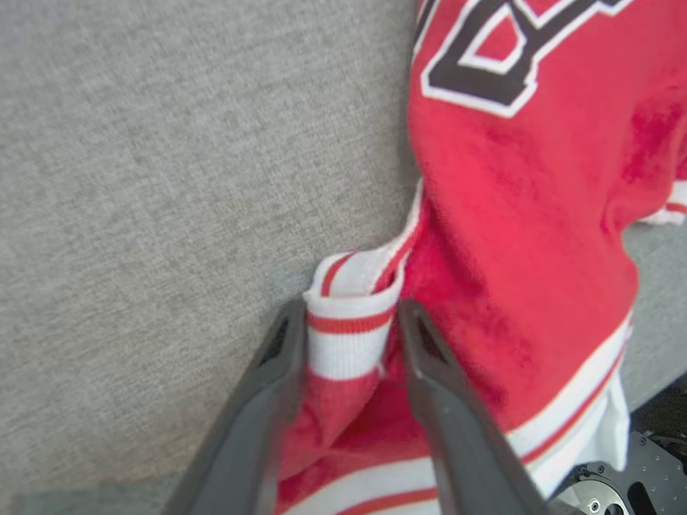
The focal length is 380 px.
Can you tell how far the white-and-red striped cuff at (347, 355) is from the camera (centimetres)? 9.5
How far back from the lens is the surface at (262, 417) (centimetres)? 7.1
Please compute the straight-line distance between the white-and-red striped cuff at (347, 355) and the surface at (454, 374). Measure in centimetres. 2.8
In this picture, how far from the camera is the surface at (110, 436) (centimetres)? 10.3
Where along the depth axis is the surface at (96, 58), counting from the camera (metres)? 0.106
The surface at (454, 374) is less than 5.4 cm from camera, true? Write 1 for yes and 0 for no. 0
